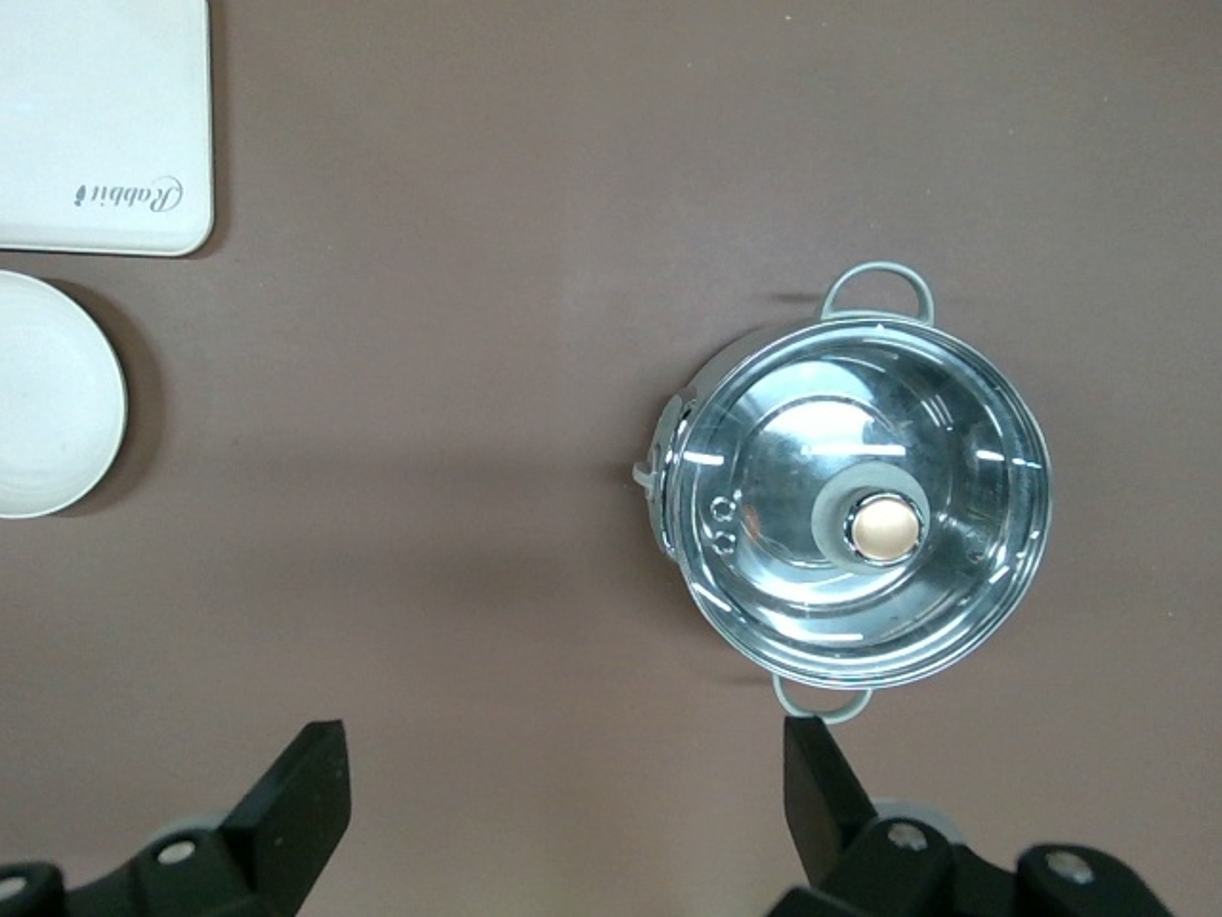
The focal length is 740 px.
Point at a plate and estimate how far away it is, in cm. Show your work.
Pixel: (62, 377)
Opposite edges: (63, 293), (63, 507)
Size in the image = 507 - 293 = 214 px
Physical size ≈ 17.1 cm
Depth = focal length * physical size / size in the image = 740 * 17.1 / 214 = 59.1 cm
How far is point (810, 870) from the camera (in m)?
0.127
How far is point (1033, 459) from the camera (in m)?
0.477
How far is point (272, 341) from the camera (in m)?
0.595
